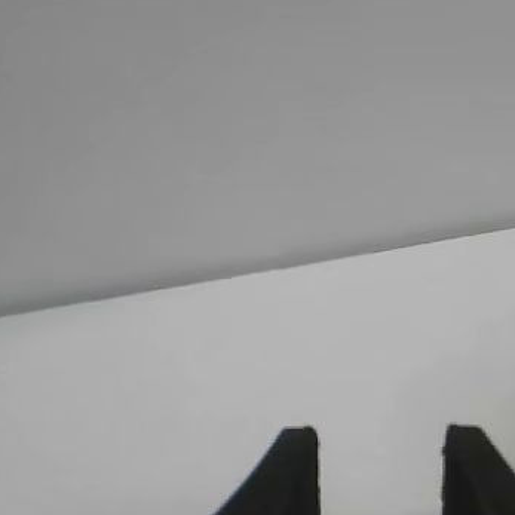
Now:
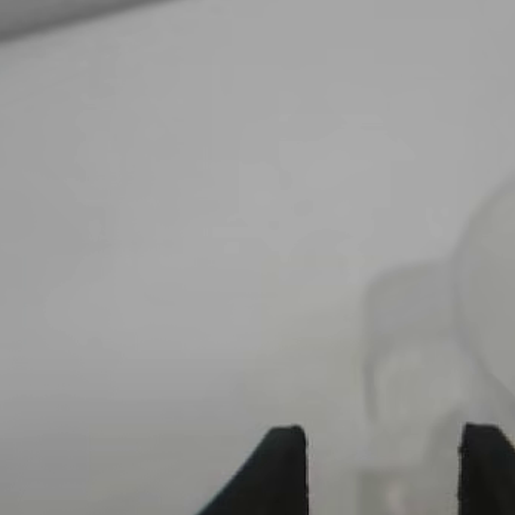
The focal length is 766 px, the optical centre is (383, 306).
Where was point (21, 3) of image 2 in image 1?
[36, 252]
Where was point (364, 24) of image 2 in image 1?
[330, 299]
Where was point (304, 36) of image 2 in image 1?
[279, 305]
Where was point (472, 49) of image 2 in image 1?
[417, 338]
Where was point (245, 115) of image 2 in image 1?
[223, 385]
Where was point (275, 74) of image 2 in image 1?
[251, 344]
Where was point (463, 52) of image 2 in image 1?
[410, 341]
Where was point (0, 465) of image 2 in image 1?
out of view
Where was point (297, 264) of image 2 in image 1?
out of view
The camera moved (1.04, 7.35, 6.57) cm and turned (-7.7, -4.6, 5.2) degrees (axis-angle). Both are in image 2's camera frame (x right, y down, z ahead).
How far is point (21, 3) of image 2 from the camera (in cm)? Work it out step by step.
Match in image 1: (36, 252)
Lens distortion: small
With the camera's turn undone = (36, 252) rotated by (7.7, 4.6, -5.2) degrees = (95, 179)
Parallax in y = 179 - 3 = 176 px
Pixels from centre = 179 - 306 = -127 px
Depth = (focal length * move down - pixels from centre * move ahead) / parallax = (766 * 7.35 - (-127) * 6.57) / 176 = (5630.1 - (-834.39)) / 176 = 6464.49 / 176 = 36.7 cm
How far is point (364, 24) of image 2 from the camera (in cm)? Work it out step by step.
Match in image 1: (330, 299)
Lens distortion: small
With the camera's turn undone = (330, 299) rotated by (7.7, 4.6, -5.2) degrees = (386, 198)
Parallax in y = 198 - 24 = 174 px
Pixels from centre = 198 - 306 = -108 px
Depth = (focal length * move down - pixels from centre * move ahead) / parallax = (766 * 7.35 - (-108) * 6.57) / 174 = (5630.1 - (-709.56)) / 174 = 6339.66 / 174 = 36.4 cm
